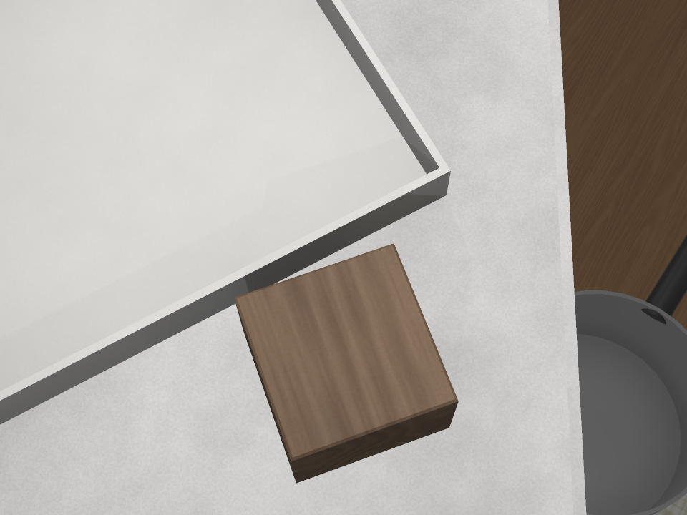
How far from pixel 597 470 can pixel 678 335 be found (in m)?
0.127

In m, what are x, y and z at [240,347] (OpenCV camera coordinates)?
(-0.034, 0.030, 0.388)

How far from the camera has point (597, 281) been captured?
5.334ft

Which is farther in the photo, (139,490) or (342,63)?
(342,63)

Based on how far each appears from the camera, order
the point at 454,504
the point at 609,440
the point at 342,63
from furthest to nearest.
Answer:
the point at 609,440 > the point at 342,63 > the point at 454,504

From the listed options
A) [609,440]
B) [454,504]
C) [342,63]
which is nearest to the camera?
[454,504]

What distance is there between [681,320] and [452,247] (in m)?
1.280

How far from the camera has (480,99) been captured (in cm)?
42.2

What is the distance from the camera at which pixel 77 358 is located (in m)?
0.366

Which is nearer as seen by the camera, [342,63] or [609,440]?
[342,63]

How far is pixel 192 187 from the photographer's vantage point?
406 millimetres

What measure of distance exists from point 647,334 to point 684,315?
738 mm

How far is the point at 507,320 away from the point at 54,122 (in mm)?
174

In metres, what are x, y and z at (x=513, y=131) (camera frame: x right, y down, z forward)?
(0.061, -0.045, 0.417)

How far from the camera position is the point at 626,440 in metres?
0.924

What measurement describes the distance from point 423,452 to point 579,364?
59.5 centimetres

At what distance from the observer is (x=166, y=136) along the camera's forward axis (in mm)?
413

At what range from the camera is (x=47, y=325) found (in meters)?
0.388

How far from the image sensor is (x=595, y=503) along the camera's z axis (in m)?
0.906

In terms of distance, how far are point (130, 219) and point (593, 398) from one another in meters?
0.613

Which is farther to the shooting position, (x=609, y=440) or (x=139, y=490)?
(x=609, y=440)

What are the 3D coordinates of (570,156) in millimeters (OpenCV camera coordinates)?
(329, -147, 1696)

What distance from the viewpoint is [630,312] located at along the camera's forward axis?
0.890 meters
